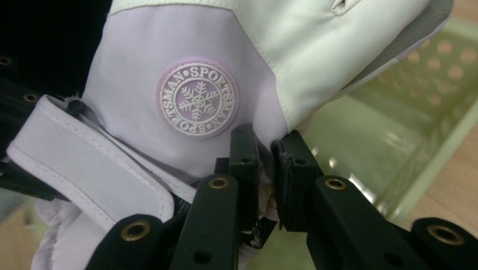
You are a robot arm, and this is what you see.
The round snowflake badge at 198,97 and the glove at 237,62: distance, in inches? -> 0.8 in
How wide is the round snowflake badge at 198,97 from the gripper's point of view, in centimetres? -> 2.8 cm
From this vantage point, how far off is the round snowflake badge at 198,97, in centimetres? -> 9.1 cm
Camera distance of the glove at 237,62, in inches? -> 3.6 in
